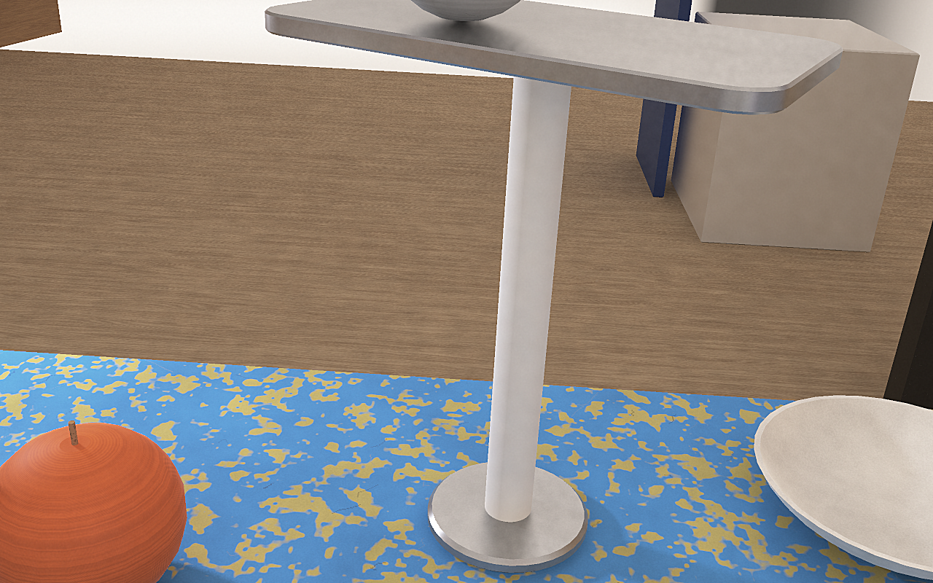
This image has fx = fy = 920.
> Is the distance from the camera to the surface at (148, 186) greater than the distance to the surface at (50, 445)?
Yes
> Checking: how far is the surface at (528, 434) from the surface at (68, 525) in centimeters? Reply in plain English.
About 19.3 cm.
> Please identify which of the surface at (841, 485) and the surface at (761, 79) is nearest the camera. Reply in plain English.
It looks like the surface at (761, 79) is nearer.
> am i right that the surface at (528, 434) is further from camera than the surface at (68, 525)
Yes
